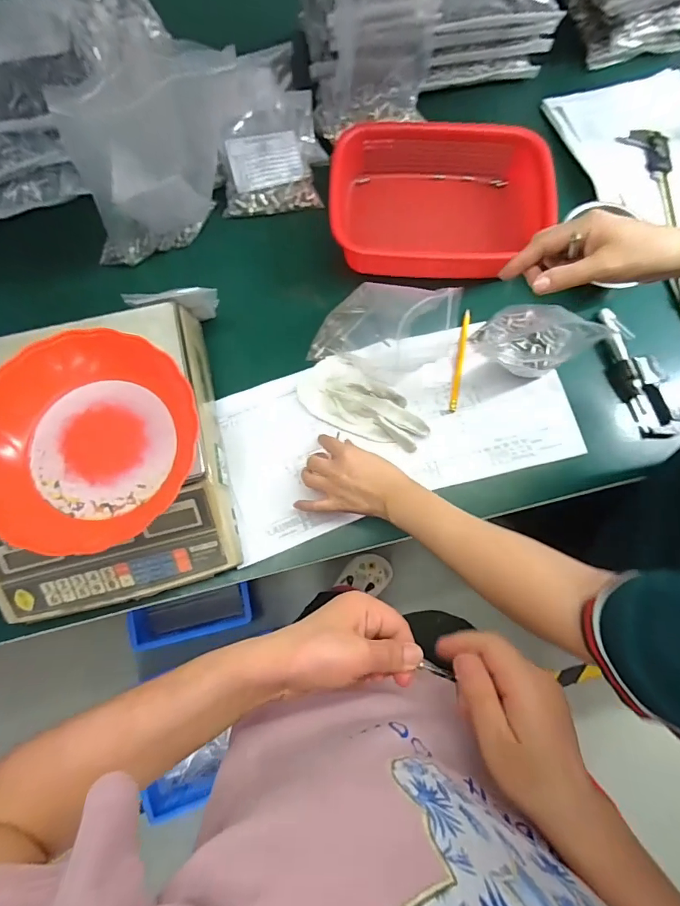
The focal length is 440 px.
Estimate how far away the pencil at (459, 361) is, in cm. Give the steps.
Edge pixels: (467, 310), (451, 412)
Physical size across the view ≈ 14.1 cm
Size in the image = √((467 − 451)² + (412 − 310)²) = 103 px
Depth = focal length × physical size ÷ size in the image = 440 × 14.1 ÷ 103 = 60.2 cm
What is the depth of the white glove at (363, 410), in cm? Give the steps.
Edge pixels: (307, 371), (416, 448)
Physical size across the view ≈ 17.4 cm
Size in the image = √((416 − 307)² + (448 − 371)²) = 133 px
Depth = focal length × physical size ÷ size in the image = 440 × 17.4 ÷ 133 = 57.6 cm
